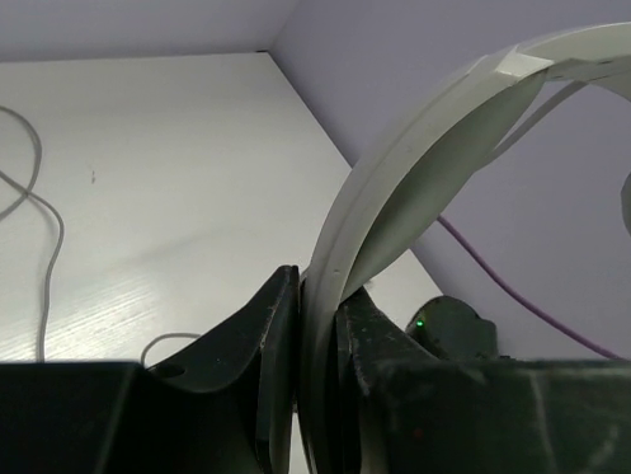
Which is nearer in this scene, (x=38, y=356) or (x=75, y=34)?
(x=38, y=356)

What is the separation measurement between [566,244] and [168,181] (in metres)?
0.596

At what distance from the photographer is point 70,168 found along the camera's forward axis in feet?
1.982

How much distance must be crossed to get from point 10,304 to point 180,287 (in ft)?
0.574

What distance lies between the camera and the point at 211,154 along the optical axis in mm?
745

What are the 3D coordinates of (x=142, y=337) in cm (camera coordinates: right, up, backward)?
(-18.7, -10.8, -54.8)

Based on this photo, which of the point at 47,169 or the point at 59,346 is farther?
the point at 47,169

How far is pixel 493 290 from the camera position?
2.776ft

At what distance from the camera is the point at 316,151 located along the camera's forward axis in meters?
0.894

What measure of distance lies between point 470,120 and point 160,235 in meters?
0.559

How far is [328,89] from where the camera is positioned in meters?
0.934

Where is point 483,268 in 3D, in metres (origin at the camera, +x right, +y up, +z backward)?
(0.288, -0.054, -0.841)

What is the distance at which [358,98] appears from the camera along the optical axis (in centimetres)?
89.8

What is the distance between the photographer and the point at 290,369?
116 millimetres

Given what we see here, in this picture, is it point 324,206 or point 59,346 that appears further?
point 324,206

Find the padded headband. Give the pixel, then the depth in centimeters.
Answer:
(434,154), 11.7 centimeters

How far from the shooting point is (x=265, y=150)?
0.819 m

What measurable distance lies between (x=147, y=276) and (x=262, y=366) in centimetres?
54.0
